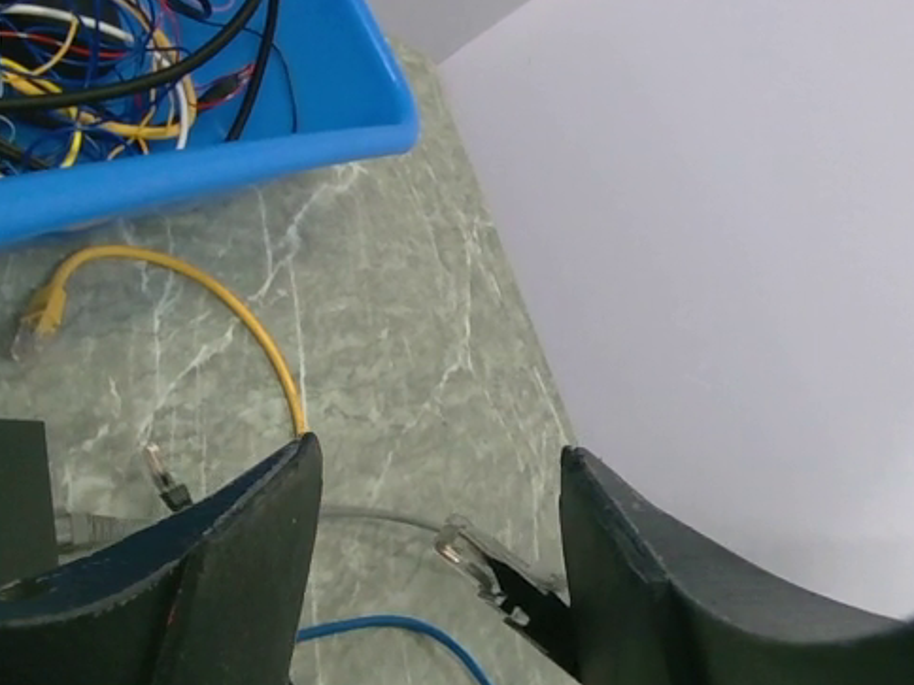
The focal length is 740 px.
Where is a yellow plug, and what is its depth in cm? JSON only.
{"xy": [40, 319], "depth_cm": 31.6}
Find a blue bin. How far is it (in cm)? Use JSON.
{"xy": [354, 112], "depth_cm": 46.4}
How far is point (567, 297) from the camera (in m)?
0.838
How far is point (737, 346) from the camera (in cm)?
75.1
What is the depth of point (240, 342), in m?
0.442
